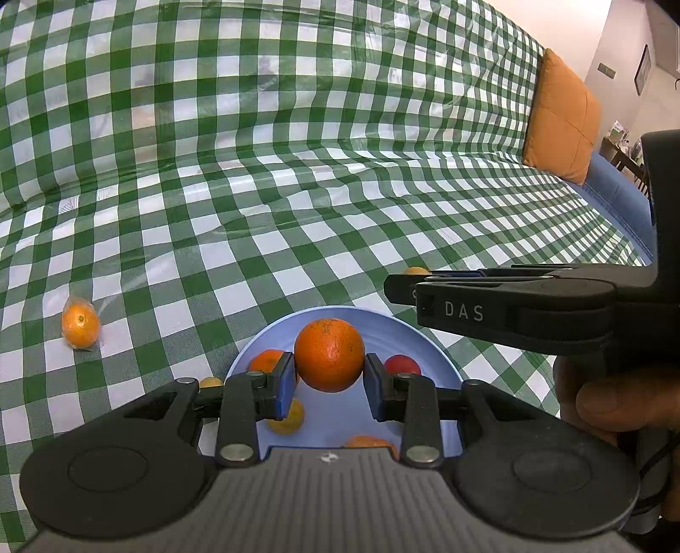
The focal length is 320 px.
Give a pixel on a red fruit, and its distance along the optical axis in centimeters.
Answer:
(401, 365), 24.8 centimeters

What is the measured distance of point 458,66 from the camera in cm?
53.2

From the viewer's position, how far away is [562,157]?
824 millimetres

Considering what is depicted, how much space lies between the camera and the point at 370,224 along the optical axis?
397 millimetres

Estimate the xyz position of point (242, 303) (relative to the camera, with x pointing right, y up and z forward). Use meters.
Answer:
(-0.083, -0.018, 0.282)

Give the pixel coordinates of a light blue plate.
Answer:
(418,340)

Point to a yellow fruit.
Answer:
(291, 418)

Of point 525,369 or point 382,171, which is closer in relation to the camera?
point 525,369

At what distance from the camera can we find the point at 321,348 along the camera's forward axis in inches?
5.43

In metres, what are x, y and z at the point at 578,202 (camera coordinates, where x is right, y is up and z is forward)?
(0.804, 0.263, 0.771)

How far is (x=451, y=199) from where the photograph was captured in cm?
51.4

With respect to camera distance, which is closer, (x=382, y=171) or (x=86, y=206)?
(x=86, y=206)

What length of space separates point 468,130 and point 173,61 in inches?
25.57

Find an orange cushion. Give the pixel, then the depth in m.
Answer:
(560, 118), 0.729 m

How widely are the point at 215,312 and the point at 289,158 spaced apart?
0.293 metres

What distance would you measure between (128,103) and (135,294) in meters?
0.262

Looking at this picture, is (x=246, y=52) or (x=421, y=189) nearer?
(x=246, y=52)

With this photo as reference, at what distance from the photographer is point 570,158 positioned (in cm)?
83.2

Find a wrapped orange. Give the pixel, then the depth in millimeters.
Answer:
(80, 326), 194 millimeters

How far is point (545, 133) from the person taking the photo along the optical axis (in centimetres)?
77.0

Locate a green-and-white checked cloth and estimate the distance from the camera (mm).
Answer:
(297, 170), 434 mm

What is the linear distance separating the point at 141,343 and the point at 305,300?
15.8 centimetres

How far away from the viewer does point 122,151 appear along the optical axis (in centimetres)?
33.0
